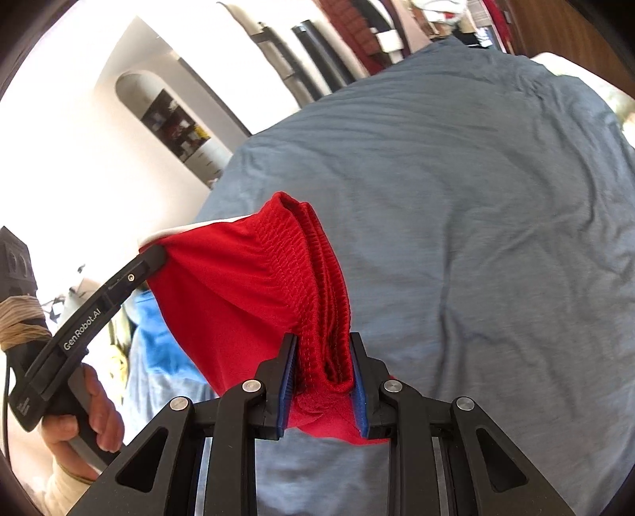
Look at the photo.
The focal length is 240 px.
How far from the camera would you say the bunched elastic waistband seen at (313, 273) is?
Approximately 10.9 cm.
Tell me: the pants seen at (230, 286) or the spot at pixel (512, 255), which is nearer the camera?
The pants seen at (230, 286).
Compute the depth of the spot at pixel (419, 177) in camera coordinates.
Approximately 40.7 cm.
What's nearer the camera in this picture, the spot at pixel (375, 65) or the spot at pixel (500, 197)?
The spot at pixel (500, 197).
